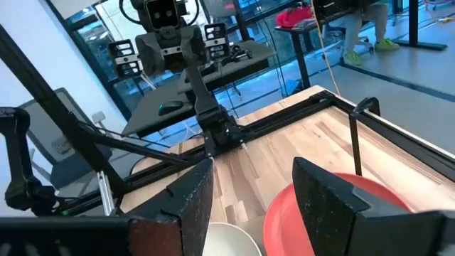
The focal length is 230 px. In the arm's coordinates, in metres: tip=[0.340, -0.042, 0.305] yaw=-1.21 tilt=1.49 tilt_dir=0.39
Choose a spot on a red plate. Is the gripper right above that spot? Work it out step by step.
Red plate: pixel (286, 222)
Where the gripper would land: below the image
Gap right in the image ~ -0.010 m
Gap up in the image ~ 0.174 m
Image right, in the arm's axes = (cos(yaw), sin(yaw)) = (cos(-1.21), sin(-1.21)) = (0.353, -0.936)
Image up, in the arm's axes = (-sin(yaw), cos(yaw)) = (0.936, 0.353)
Move = gap right * image right + gap up * image up = -0.010 * (0.353, -0.936) + 0.174 * (0.936, 0.353) = (0.159, 0.071) m
New position = tip + move = (0.340, -0.042) + (0.159, 0.071) = (0.499, 0.029) m
Distance to move = sqrt(0.159**2 + 0.071**2) = 0.174 m
Lined up (within 0.02 m)? 0.174 >= 0.02, so no
